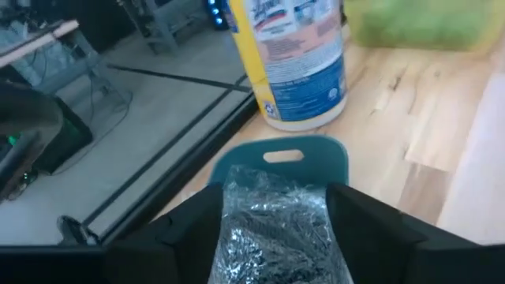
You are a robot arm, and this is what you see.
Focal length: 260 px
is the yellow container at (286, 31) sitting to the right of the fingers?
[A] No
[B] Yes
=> [B]
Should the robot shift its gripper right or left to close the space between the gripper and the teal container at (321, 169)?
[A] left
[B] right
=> [B]
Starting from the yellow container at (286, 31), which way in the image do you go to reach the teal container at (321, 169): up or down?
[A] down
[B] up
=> [A]
